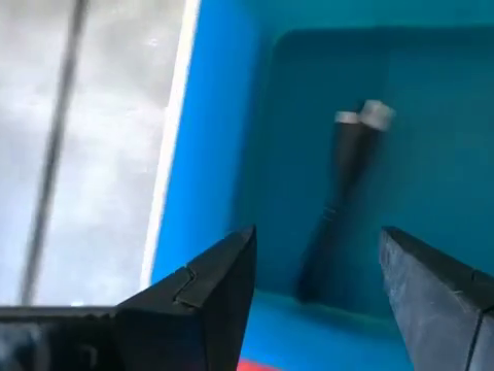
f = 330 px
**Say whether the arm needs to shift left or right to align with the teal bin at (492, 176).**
right

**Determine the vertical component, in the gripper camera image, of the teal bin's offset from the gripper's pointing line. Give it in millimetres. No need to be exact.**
3 mm up

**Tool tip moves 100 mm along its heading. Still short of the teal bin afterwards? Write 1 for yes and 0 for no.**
0

